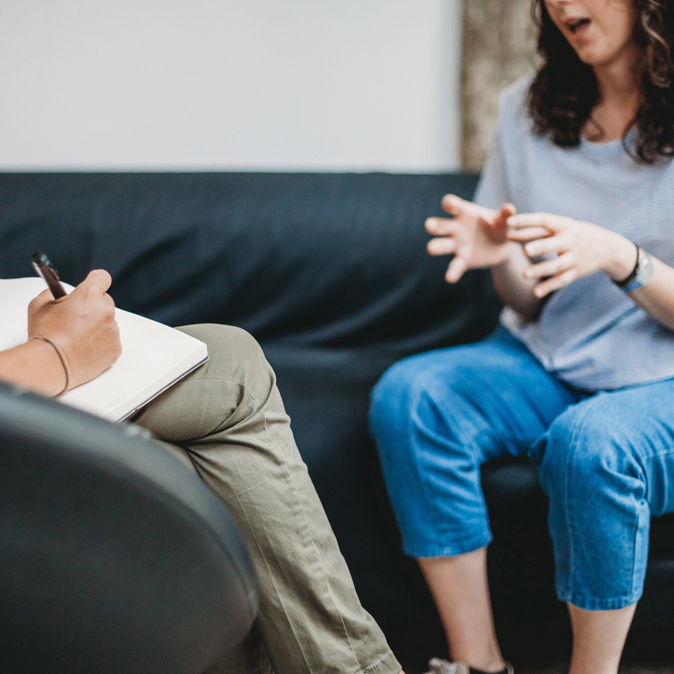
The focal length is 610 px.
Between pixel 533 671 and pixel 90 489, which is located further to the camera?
pixel 533 671

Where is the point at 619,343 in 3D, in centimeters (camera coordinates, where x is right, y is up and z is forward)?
(44, -1, 94)

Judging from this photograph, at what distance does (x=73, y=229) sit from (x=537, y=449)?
3.17 ft

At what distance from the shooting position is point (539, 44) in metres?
1.08

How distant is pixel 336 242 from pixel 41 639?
0.95 meters

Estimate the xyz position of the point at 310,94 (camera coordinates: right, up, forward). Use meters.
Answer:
(-0.07, 0.65, 1.63)

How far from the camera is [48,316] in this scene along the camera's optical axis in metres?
0.61

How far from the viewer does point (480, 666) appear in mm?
854

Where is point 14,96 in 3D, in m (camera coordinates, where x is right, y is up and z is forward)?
(-0.75, 0.56, 1.42)

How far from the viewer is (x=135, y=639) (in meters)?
0.47

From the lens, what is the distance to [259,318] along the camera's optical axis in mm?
1315

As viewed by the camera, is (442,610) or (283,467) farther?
(442,610)

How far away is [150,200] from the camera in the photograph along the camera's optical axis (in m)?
1.27

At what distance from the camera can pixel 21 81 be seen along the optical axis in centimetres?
142

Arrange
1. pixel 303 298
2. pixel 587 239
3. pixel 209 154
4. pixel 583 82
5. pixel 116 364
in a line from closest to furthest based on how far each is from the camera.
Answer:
pixel 116 364, pixel 587 239, pixel 583 82, pixel 303 298, pixel 209 154

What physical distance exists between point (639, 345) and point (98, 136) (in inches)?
51.6

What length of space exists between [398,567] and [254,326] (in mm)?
586

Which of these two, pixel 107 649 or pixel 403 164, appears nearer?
pixel 107 649

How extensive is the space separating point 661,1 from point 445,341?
71cm

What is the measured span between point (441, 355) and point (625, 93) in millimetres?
518

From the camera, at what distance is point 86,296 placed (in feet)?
2.05

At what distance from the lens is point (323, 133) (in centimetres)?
167

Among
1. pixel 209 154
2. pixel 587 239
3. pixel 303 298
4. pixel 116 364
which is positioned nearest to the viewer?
pixel 116 364
